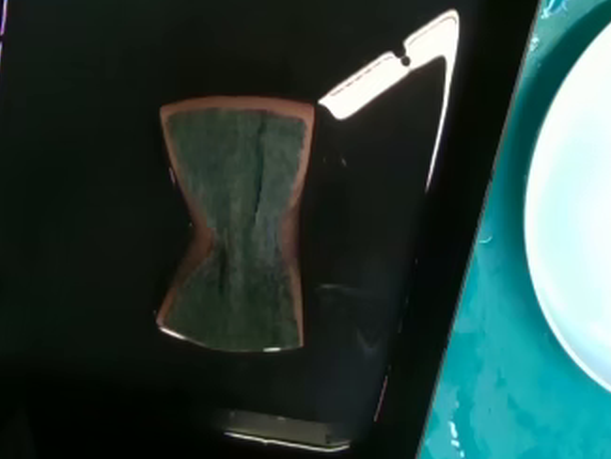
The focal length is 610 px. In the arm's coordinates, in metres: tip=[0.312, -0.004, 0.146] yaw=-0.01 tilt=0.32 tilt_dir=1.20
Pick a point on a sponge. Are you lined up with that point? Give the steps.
Sponge: pixel (237, 224)
Going straight down, the gripper lands at: (285, 244)
Offset right in the picture ~ -0.016 m
Offset up in the picture ~ 0.008 m
Picture right, in the arm's axes = (cos(yaw), sin(yaw)) = (cos(-0.01), sin(-0.01)) = (1.000, -0.010)
Picture up, in the arm's axes = (-sin(yaw), cos(yaw)) = (0.010, 1.000)
Move = offset right * picture right + offset up * picture up = -0.016 * (1.000, -0.010) + 0.008 * (0.010, 1.000) = (-0.016, 0.008) m
New position = tip + move = (0.312, -0.004) + (-0.016, 0.008) = (0.296, 0.004) m
Distance to move = sqrt((-0.016)**2 + 0.008**2) = 0.018 m
Lined up (within 0.02 m)? 0.018 < 0.02, so yes
